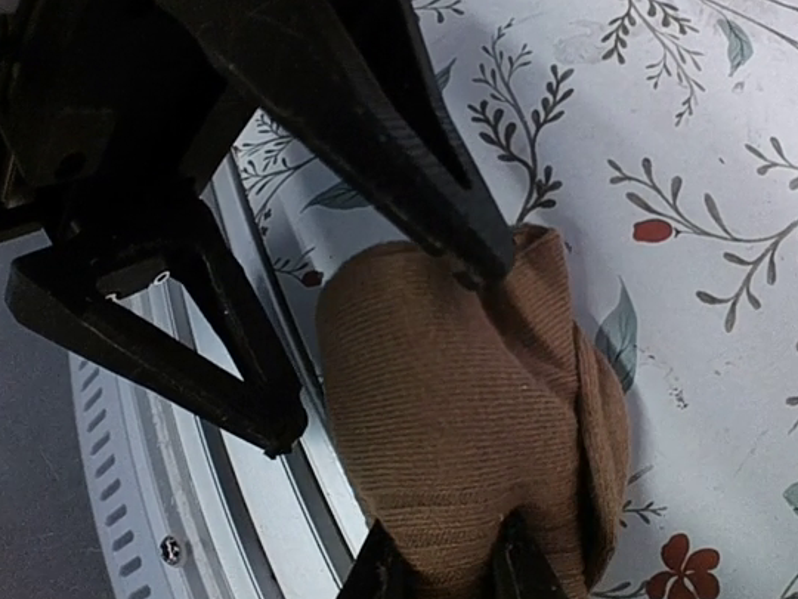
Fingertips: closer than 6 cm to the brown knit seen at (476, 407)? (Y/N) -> Y.
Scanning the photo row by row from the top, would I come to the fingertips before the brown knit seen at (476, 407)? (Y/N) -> N.
